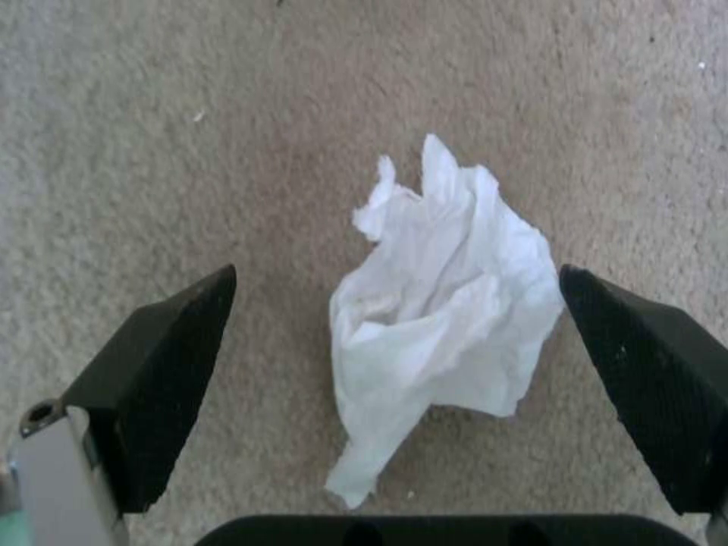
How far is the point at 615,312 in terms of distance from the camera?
3.68 inches

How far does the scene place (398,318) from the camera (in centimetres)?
11.3

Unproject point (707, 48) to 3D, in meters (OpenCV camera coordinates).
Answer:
(0.131, -0.065, 0.142)

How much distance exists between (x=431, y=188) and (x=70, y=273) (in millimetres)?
124

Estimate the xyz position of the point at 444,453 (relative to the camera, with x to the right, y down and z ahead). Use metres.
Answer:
(0.026, 0.045, 0.124)

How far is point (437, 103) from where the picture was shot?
0.136m

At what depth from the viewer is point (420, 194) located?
132 millimetres

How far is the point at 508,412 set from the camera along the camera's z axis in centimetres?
11.6

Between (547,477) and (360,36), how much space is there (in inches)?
5.28

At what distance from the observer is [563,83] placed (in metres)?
0.139

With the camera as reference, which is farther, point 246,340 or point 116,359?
point 246,340

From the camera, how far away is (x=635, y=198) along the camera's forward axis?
0.442 feet

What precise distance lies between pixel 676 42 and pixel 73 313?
0.761ft

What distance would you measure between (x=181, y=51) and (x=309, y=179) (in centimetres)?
6.1

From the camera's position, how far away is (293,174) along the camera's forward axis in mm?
132

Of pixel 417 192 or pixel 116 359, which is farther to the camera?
pixel 417 192

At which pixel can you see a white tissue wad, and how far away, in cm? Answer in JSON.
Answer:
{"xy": [440, 318], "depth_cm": 10.9}
